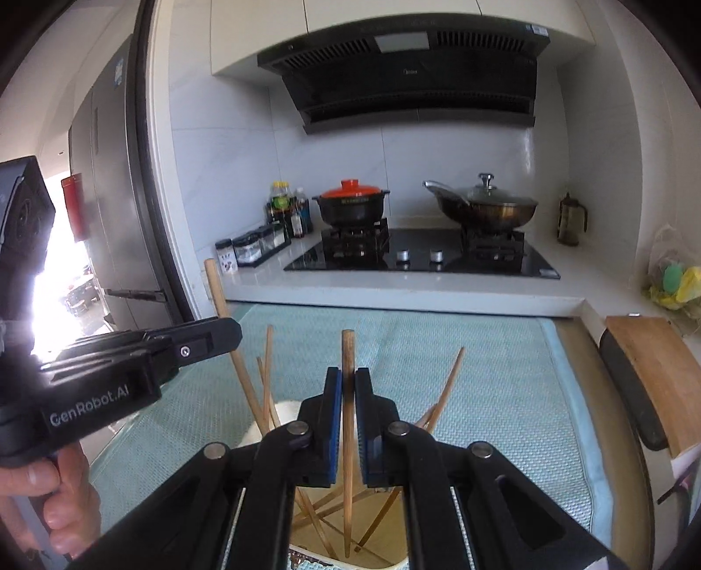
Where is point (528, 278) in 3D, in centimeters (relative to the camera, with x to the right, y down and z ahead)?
(43.5, -5.9, 53.8)

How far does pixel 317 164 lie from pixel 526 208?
0.84m

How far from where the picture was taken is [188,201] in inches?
26.09

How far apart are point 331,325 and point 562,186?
1.05 m

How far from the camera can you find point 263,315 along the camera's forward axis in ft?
2.15

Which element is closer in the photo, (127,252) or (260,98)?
(127,252)

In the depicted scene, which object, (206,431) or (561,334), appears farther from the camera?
(561,334)

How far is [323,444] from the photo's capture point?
0.241ft

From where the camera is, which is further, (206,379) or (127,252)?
(127,252)

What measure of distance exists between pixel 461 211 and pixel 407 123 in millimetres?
510

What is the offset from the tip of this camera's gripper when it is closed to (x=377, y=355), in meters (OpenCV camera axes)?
(0.054, 0.058, 0.354)

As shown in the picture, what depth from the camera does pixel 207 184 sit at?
72.5 cm

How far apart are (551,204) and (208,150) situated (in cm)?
128.8

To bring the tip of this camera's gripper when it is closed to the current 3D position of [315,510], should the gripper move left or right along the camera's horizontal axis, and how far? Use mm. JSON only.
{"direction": "left", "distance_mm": 31}

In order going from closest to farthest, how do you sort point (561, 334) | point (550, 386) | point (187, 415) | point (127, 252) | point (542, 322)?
point (550, 386) → point (187, 415) → point (561, 334) → point (542, 322) → point (127, 252)

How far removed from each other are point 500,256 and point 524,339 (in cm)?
30.6

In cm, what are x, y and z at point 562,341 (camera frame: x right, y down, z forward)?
(43.8, 7.7, 41.1)

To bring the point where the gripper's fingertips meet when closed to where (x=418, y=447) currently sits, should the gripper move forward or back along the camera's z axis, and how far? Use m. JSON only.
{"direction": "back", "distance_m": 0.060}

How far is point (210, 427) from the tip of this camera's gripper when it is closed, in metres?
0.36

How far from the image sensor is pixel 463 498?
0.06m

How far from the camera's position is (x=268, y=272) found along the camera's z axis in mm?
777

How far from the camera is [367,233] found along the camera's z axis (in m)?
0.81

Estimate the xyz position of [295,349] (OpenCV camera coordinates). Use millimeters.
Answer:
(-103, 91, 526)

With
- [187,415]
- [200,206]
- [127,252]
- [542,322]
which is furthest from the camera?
[127,252]

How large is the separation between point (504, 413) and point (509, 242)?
1.716 feet

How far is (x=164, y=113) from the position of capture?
0.48 meters

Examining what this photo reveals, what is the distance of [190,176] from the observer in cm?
65.2
